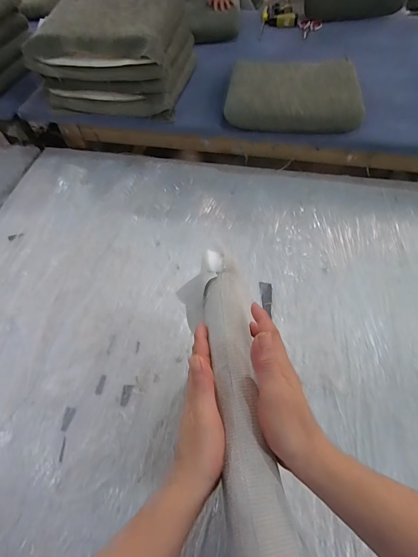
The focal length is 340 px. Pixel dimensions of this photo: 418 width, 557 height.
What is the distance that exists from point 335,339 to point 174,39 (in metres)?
1.060

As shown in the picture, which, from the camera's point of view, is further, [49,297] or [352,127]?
[352,127]

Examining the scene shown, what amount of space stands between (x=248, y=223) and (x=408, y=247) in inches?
18.52

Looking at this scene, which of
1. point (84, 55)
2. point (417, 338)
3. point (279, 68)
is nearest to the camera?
point (417, 338)

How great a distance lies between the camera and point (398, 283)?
0.929m

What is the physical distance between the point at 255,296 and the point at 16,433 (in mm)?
658

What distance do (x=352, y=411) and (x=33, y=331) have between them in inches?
31.74

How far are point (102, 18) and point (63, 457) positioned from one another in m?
1.251

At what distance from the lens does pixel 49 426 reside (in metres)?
0.777

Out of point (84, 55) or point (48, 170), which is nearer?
point (84, 55)

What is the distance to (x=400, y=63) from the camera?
4.104 feet

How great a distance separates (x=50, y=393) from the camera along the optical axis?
31.92 inches

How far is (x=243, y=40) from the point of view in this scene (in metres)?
1.450

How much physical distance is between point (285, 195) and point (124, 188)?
1.809 ft

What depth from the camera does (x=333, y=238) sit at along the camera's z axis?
1.023 metres

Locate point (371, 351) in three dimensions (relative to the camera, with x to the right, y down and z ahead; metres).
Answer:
(0.395, 0.178, 0.829)

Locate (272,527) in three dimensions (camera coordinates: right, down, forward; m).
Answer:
(0.056, 0.220, 0.300)

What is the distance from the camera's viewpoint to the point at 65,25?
107.9 cm

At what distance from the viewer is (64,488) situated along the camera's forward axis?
27.55 inches

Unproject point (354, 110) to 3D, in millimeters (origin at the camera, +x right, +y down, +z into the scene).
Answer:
(444, -514, 1039)

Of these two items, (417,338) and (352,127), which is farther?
(352,127)

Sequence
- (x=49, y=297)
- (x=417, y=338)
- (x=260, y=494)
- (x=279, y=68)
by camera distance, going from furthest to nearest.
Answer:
(x=279, y=68), (x=49, y=297), (x=417, y=338), (x=260, y=494)

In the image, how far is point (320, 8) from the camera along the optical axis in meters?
1.495
